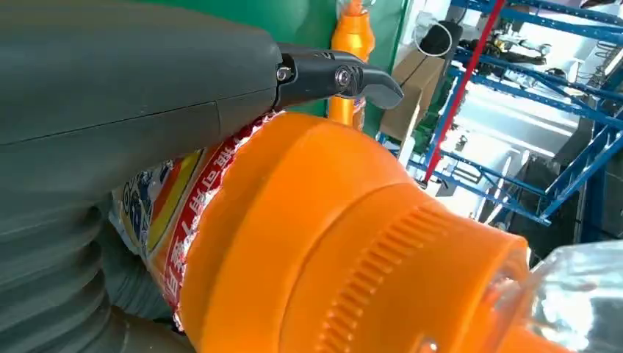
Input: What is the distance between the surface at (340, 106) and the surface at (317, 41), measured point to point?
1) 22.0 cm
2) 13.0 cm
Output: 2)
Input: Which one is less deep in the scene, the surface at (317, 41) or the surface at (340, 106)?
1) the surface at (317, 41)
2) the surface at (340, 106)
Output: 1)
